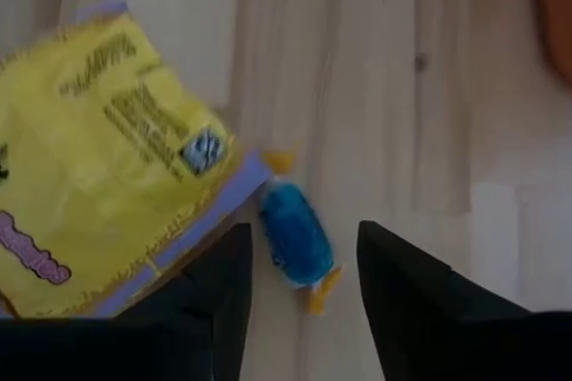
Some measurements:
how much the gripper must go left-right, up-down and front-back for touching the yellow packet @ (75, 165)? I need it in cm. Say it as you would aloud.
six centimetres to the left / two centimetres up / zero centimetres forward

